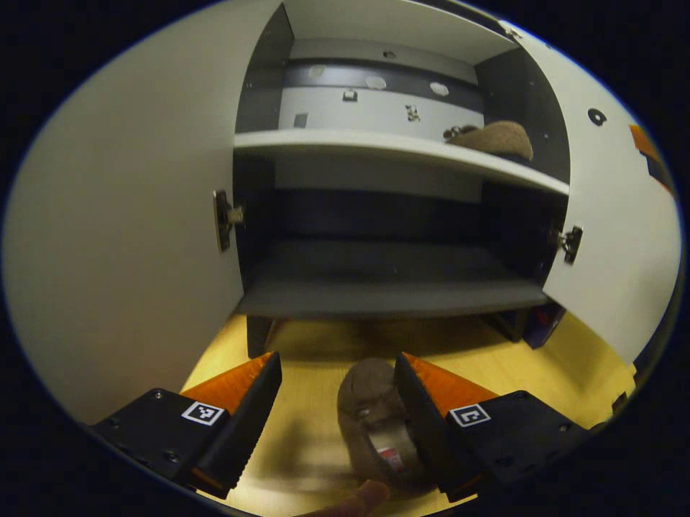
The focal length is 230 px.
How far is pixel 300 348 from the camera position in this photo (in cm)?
31.3

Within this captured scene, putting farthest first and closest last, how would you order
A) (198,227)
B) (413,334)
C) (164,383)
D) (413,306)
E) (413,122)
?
(413,122) → (413,334) → (413,306) → (198,227) → (164,383)

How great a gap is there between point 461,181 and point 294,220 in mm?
401

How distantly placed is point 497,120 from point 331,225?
504mm

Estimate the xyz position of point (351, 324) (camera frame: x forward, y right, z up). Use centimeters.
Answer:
(37.3, 1.1, -12.7)

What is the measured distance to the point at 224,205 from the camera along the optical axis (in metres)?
0.19

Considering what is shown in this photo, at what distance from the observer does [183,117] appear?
0.317 feet

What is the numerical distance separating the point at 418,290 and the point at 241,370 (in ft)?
0.75

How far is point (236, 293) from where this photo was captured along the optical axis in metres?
0.22

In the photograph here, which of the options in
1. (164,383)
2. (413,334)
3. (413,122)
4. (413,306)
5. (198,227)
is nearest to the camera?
(164,383)

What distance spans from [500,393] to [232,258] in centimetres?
41.1

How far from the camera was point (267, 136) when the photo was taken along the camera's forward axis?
0.19 m

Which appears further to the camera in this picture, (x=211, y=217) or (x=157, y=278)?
(x=211, y=217)

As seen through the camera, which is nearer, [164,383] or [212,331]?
[164,383]

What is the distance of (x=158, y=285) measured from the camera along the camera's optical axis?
0.341 ft

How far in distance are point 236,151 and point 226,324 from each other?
1.020 ft

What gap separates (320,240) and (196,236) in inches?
12.58

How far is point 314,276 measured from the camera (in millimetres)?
300

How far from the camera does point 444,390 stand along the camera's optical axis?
9.4 cm

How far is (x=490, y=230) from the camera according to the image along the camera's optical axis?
45.6 centimetres

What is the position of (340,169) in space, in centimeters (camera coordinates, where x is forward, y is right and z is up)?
(45.0, -0.9, 21.1)

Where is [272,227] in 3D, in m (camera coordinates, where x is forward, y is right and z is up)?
(0.447, -0.146, 0.073)

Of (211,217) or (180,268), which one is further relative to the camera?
(211,217)
